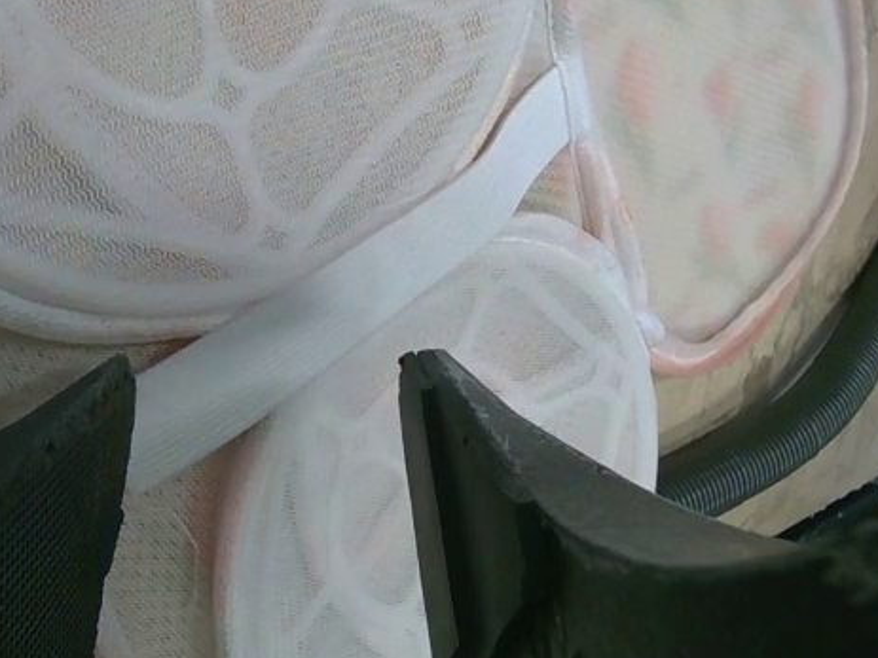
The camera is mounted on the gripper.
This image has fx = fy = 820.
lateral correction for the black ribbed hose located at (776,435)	right
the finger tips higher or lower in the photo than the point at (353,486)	higher
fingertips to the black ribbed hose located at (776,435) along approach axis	73 mm
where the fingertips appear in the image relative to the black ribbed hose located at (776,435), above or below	above
